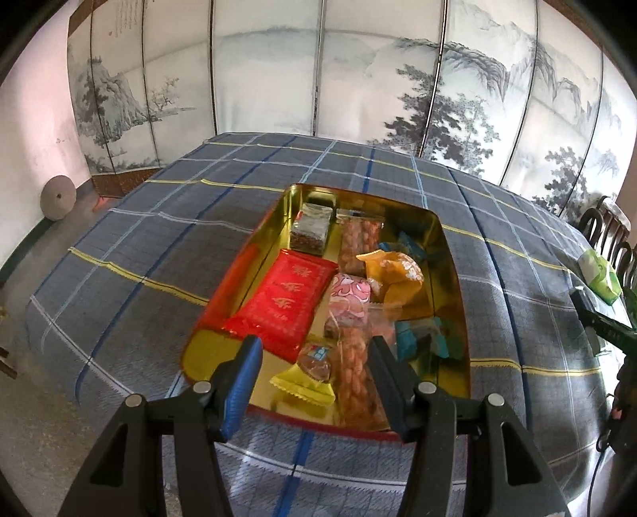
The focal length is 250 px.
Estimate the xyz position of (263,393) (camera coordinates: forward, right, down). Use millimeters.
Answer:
(161, -37, 87)

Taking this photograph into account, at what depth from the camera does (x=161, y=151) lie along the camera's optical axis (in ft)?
3.786

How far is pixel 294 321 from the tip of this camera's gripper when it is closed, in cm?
6.0

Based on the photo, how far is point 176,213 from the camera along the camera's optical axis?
12.23 inches

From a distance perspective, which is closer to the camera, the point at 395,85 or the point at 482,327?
the point at 482,327

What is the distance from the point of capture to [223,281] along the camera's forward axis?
16.7 cm

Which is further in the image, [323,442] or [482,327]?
[482,327]

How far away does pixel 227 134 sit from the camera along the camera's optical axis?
61.6cm

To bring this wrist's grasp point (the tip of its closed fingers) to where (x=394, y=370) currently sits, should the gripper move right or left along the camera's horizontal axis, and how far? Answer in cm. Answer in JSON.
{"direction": "right", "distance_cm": 3.1}

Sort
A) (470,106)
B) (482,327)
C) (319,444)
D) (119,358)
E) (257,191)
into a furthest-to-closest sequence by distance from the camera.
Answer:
(470,106) > (257,191) > (482,327) > (119,358) > (319,444)

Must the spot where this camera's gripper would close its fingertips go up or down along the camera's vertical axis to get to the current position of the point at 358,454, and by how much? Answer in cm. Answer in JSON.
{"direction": "down", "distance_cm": 8.8}

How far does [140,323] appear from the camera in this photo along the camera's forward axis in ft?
0.610

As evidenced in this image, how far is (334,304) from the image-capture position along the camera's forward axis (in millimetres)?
192

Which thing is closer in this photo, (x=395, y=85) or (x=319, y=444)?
(x=319, y=444)

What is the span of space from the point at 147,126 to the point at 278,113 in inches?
33.79

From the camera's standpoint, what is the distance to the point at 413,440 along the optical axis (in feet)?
0.198

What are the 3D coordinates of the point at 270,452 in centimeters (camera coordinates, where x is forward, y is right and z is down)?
(12.9, -2.9, 11.9)

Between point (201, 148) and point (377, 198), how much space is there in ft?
1.656

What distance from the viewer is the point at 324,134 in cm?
100.6

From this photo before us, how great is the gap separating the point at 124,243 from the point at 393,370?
0.351m

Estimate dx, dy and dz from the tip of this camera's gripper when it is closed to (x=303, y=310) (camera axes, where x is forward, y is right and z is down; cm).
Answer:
(6.6, -0.8, -0.5)

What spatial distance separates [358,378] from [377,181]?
1.193 feet

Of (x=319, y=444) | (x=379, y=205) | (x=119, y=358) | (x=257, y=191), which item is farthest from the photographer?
(x=257, y=191)

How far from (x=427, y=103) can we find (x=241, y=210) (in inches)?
37.49

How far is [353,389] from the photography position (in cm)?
14.5

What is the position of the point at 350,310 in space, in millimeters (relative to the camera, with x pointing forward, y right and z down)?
(186, 28, 28)

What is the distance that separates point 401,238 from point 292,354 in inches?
7.30
